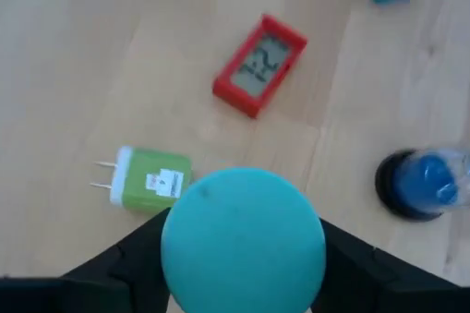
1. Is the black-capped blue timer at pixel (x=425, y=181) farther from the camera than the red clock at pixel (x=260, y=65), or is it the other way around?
the red clock
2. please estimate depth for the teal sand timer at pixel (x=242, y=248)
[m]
0.076 m
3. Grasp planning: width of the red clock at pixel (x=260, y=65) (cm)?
3.5 cm
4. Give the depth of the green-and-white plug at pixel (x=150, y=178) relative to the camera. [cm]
15.1 cm
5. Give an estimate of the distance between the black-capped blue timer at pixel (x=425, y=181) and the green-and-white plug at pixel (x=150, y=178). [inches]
5.8 in
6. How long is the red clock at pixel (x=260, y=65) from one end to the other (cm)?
6.4 cm
